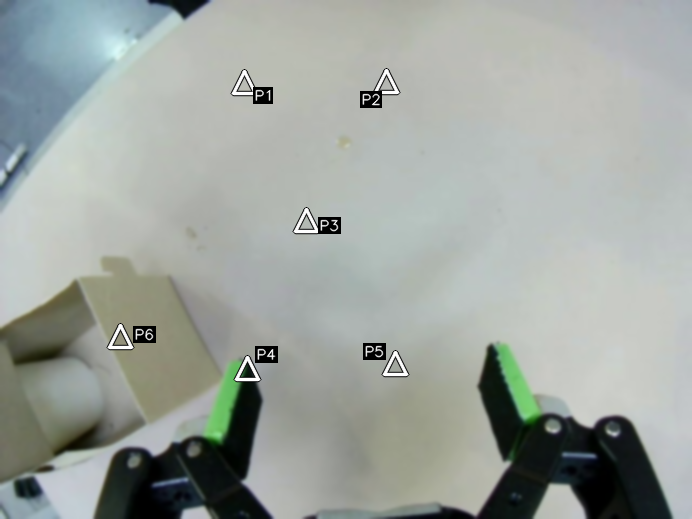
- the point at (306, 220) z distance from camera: 24 cm
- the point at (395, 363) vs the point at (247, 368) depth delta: 10 cm
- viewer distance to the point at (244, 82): 26 cm
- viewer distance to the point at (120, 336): 17 cm
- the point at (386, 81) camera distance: 24 cm
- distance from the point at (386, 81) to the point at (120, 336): 22 cm
